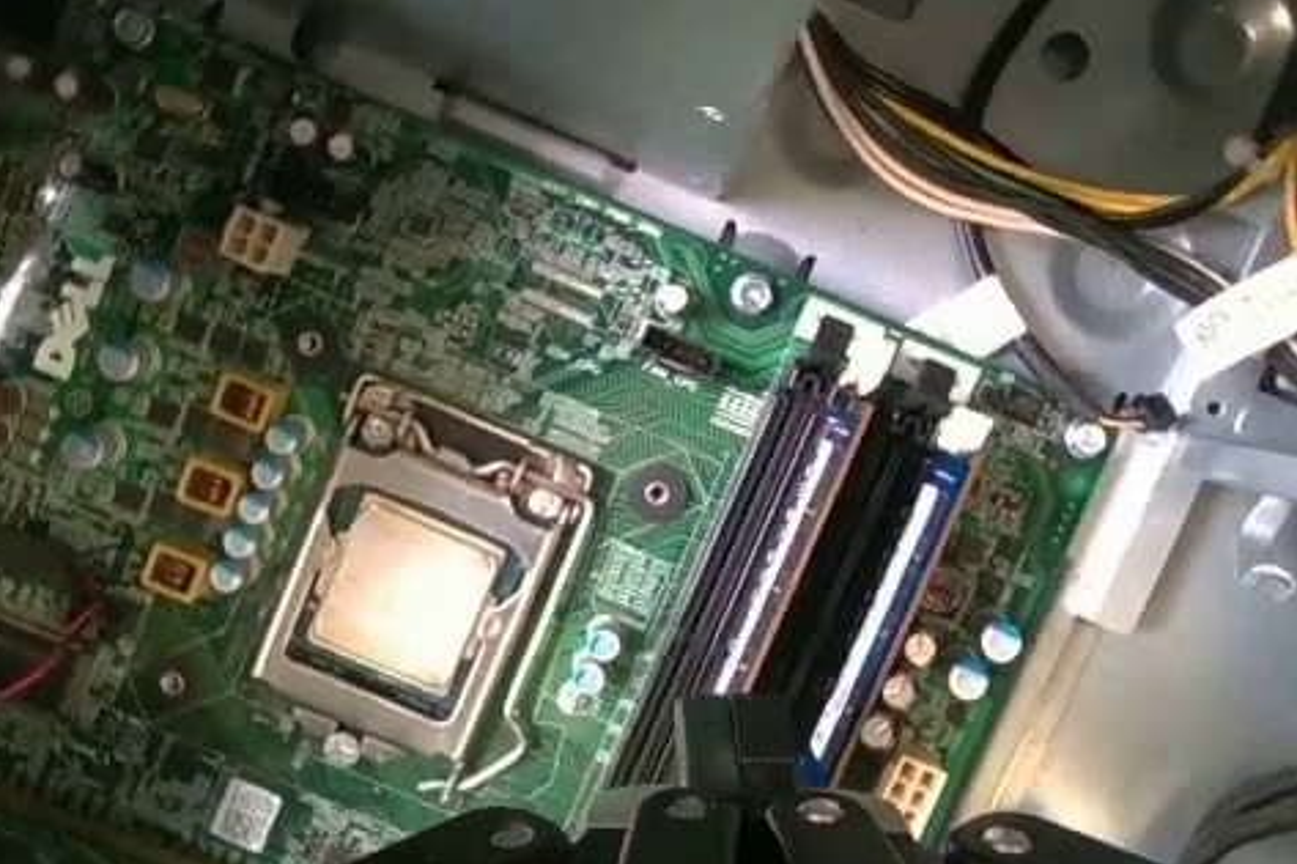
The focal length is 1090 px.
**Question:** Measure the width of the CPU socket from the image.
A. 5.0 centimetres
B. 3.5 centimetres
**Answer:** A

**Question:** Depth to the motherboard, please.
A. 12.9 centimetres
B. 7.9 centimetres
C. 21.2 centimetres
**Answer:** C

